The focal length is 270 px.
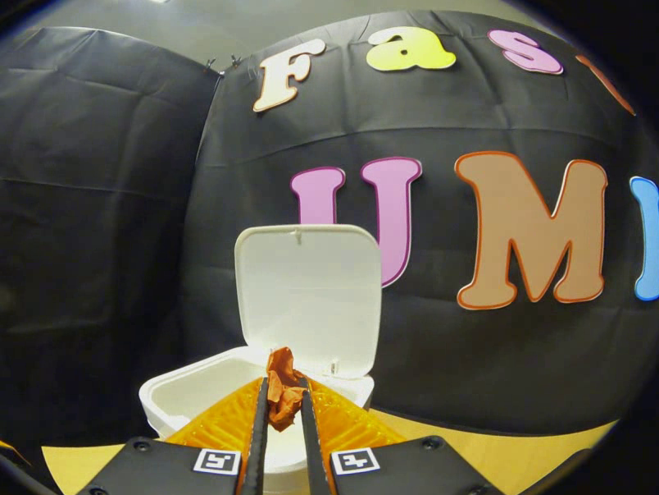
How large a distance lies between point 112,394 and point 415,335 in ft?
2.779

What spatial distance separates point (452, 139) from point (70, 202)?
0.913 meters

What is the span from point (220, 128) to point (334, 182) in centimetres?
54.4

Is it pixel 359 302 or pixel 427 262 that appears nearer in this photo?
pixel 359 302

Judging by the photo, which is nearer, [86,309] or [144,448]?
[144,448]

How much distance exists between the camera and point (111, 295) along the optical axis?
0.557 m

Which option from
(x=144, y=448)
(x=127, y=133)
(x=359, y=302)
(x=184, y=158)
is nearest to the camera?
(x=144, y=448)

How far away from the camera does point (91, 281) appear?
50.9 cm

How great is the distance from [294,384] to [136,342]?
752 mm

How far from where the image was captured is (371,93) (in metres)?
0.538

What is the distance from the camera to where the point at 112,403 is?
47.0cm

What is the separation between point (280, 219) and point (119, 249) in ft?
1.561

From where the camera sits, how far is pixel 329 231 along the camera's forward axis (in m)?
0.271

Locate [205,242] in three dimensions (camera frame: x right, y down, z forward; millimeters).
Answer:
(-386, -27, 789)

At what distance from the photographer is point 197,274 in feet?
2.545

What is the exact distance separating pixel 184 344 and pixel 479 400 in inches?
34.18

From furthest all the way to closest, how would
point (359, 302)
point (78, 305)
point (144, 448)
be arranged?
point (78, 305), point (359, 302), point (144, 448)

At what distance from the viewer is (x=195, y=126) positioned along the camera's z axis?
32.78 inches

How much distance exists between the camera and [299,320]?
0.305 metres

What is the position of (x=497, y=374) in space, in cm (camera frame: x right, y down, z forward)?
(32.0, 23.7, 36.8)

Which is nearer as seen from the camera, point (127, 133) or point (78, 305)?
point (78, 305)

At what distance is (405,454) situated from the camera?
0.194ft

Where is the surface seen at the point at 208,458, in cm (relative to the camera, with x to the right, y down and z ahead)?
(-3.3, 7.2, 5.1)
